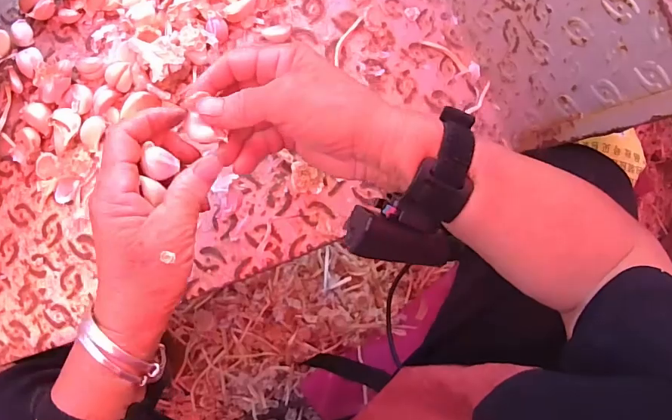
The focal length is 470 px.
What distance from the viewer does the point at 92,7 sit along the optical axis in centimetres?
35.0

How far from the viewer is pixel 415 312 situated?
0.72 meters

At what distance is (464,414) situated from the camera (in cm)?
26.5

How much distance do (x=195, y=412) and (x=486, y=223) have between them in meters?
0.63

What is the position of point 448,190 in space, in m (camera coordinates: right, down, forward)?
(0.066, -0.011, 0.267)

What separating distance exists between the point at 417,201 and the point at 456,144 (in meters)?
0.04

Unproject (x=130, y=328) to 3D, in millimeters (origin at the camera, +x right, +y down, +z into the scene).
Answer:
(-107, 65, 226)

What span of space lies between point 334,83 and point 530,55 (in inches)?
8.09

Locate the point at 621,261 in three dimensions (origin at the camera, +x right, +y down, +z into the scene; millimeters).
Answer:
(185, 33, 256)

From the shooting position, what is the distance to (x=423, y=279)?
2.506 feet

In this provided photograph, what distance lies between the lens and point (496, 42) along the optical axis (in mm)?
388

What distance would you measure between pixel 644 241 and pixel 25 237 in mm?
483

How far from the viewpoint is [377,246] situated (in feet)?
0.98

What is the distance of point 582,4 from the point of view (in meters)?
0.28

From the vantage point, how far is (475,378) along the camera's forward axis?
270 millimetres

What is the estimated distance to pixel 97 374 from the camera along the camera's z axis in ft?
0.71
